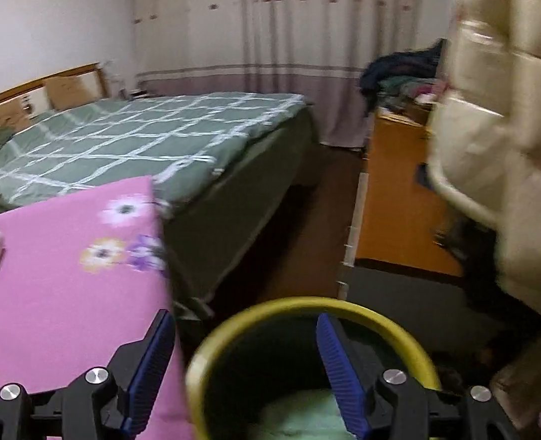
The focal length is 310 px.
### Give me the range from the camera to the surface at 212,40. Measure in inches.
106.8

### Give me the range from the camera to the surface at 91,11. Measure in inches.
86.5

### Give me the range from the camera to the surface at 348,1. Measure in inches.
85.6

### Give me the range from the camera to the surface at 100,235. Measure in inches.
13.9

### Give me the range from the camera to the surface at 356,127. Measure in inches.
106.4

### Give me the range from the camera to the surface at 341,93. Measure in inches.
102.0

